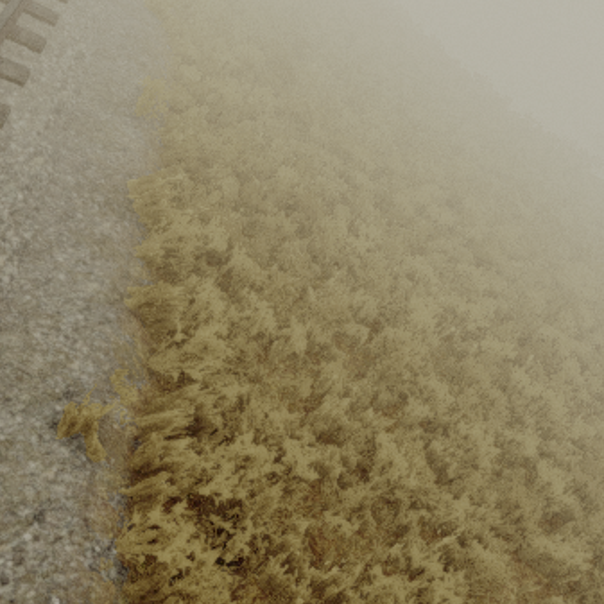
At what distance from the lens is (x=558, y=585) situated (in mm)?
6186

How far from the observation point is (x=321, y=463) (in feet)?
18.5

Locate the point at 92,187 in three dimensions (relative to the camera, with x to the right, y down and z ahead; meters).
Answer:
(-2.28, -1.24, 6.49)

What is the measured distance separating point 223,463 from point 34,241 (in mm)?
2716

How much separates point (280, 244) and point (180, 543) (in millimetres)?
5342

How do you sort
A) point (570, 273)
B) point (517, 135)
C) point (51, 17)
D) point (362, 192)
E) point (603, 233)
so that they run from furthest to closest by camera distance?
1. point (517, 135)
2. point (603, 233)
3. point (570, 273)
4. point (362, 192)
5. point (51, 17)

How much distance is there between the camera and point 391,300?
26.3ft

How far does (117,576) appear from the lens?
3.82 meters

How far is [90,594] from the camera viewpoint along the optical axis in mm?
3540

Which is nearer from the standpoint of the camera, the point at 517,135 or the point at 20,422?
the point at 20,422

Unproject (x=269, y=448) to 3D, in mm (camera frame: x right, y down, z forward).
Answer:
(-287, 1373, 5275)

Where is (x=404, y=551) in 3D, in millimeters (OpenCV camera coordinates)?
(972, 2354, 5247)

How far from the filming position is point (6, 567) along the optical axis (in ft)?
11.0

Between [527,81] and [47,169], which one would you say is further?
[527,81]

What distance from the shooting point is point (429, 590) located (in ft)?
16.1

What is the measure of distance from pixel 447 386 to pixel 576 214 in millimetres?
15005

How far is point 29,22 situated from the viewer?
8294 mm

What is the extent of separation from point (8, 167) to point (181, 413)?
3051 mm

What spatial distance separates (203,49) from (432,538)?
33.6ft

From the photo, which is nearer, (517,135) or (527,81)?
(517,135)

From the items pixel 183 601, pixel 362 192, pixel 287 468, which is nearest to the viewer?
pixel 183 601

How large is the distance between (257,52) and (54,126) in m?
7.25
